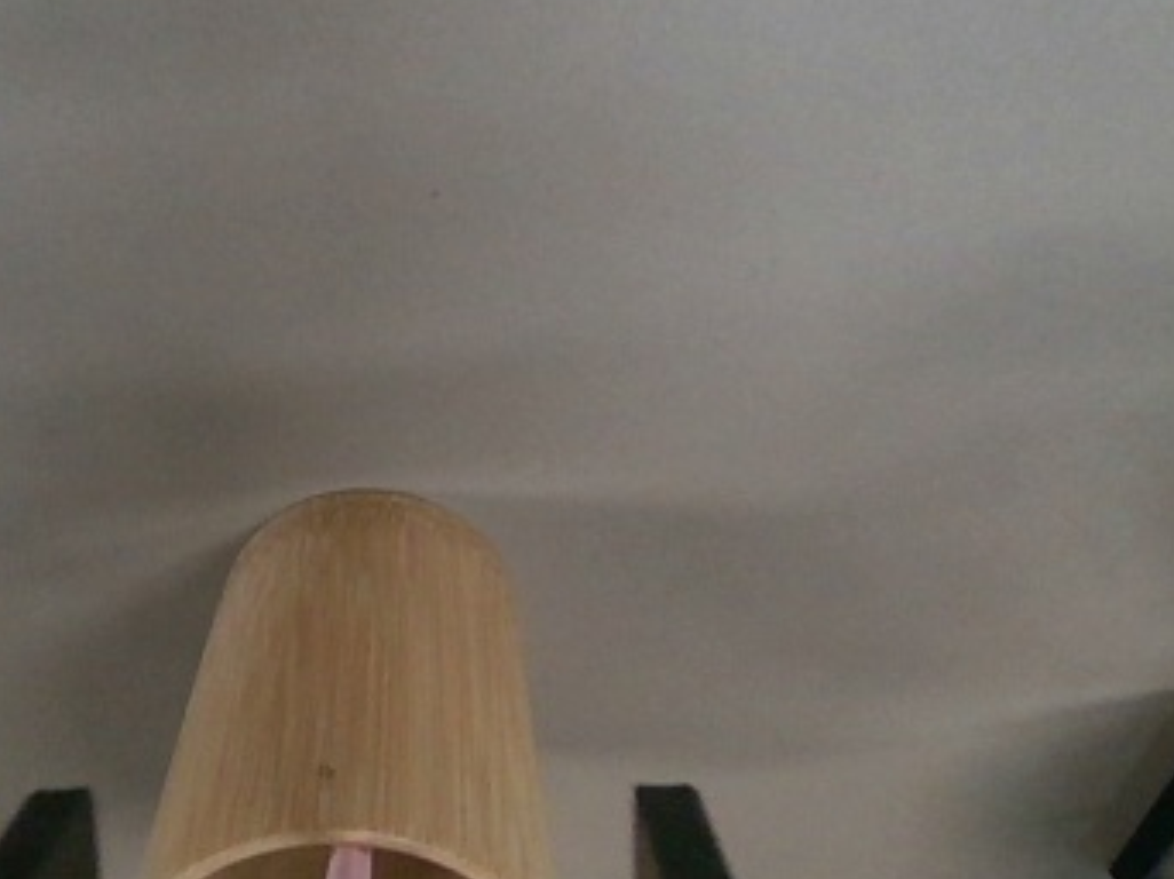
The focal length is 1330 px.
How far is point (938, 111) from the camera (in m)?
0.310
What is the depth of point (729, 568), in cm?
35.5
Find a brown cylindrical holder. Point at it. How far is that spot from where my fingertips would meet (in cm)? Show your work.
Where the fingertips would meet: at (366, 832), depth ~ 16.4 cm
Brown cylindrical holder: at (358, 712), depth ~ 25.9 cm
Ahead = object depth - fingertip depth = 25.9 - 16.4 = 9.5 cm
Right of the fingertips ~ -0.8 cm
Down from the fingertips ~ 1.1 cm
Total distance = sqrt(ahead**2 + right**2 + down**2) = sqrt(9.5**2 + (-0.8)**2 + 1.1**2) = 9.6 cm
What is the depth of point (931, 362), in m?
0.334
